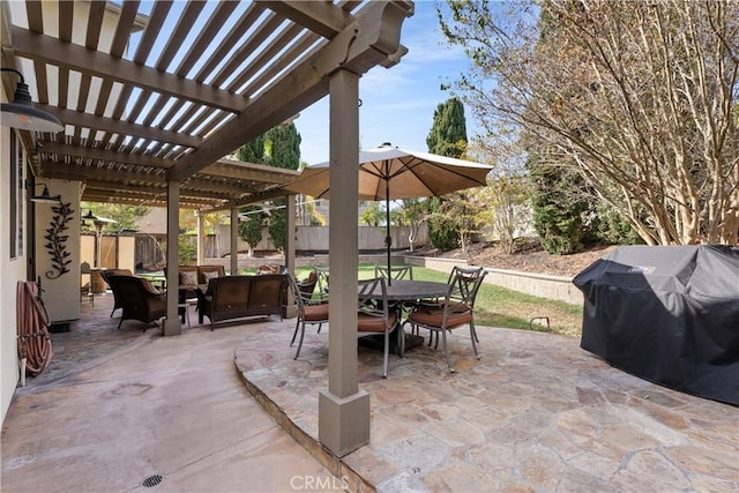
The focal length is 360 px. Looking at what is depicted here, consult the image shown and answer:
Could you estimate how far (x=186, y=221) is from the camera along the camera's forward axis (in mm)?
16031

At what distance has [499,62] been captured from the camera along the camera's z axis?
4.76 metres

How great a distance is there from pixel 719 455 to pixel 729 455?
5cm

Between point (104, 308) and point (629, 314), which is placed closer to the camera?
point (629, 314)

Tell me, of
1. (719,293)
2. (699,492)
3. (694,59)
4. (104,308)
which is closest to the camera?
(699,492)

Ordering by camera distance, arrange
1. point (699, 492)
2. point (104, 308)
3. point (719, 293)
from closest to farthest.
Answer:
1. point (699, 492)
2. point (719, 293)
3. point (104, 308)

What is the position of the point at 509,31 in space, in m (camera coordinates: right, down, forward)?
(1.94, -2.97, 4.91)

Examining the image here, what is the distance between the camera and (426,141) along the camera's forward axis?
1645 centimetres

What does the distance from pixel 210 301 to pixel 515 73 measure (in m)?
5.64

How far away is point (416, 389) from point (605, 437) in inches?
52.5

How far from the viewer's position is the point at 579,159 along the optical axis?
17.9 feet

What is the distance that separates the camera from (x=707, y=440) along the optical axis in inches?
87.5

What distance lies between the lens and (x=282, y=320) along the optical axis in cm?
632

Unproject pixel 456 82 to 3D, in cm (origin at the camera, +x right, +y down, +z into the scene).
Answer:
(126, -236, 512)

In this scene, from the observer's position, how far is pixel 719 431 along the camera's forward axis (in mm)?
2320

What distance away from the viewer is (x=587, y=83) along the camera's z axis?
4.77 meters

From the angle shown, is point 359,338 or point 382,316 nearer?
point 382,316

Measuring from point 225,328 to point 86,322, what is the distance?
2701 mm

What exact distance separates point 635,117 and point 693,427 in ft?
10.7

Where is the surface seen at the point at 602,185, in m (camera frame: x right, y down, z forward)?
(3.79, -1.00, 5.79)

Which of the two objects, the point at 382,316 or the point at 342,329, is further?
the point at 382,316

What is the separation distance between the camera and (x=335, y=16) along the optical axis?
202 centimetres

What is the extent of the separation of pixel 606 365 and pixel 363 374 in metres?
2.46
